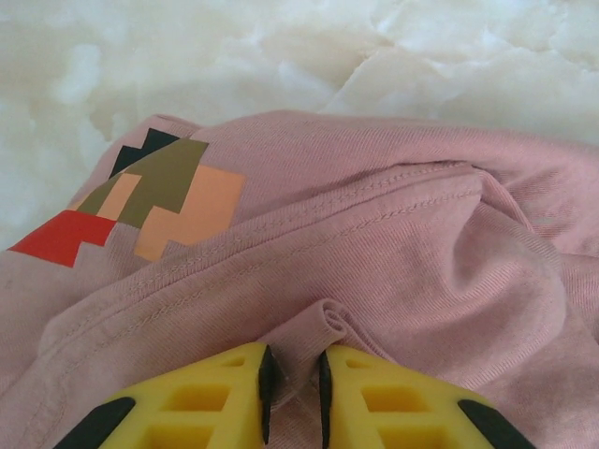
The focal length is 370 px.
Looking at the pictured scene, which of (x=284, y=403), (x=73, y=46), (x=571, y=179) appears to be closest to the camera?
(x=284, y=403)

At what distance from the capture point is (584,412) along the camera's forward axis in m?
0.111

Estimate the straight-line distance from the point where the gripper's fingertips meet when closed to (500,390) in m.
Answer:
0.073

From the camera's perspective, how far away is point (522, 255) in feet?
0.312

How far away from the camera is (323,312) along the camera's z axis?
8.3 cm

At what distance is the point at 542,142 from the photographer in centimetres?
10.1

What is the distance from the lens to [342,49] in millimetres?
152

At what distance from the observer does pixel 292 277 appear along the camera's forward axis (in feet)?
0.286

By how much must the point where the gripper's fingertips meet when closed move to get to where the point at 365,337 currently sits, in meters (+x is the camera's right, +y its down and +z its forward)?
(0.016, -0.009, -0.008)

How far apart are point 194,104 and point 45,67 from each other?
0.062 m

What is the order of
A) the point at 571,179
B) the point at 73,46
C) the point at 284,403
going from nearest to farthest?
the point at 284,403 < the point at 571,179 < the point at 73,46

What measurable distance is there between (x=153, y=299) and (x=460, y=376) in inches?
3.07

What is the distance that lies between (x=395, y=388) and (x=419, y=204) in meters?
0.043

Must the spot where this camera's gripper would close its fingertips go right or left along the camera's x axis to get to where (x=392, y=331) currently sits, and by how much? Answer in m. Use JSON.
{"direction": "right", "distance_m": 0.023}

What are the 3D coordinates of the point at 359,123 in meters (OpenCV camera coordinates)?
(0.018, -0.028, 0.098)

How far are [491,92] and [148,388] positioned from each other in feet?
0.539

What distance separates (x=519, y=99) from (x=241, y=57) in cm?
11.8

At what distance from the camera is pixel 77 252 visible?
0.302 ft

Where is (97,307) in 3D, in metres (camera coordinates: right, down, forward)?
(-0.047, 0.019, 0.087)

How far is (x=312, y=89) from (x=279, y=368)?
11.2cm

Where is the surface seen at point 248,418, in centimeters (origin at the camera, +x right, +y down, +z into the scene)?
(-0.8, 3.3, 6.4)

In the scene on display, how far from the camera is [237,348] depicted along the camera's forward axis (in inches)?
3.44

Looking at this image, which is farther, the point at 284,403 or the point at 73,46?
the point at 73,46

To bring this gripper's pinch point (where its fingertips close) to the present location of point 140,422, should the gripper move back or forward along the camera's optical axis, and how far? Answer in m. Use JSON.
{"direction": "back", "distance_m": 0.036}

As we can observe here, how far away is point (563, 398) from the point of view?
0.113 metres

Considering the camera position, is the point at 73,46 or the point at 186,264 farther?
the point at 73,46
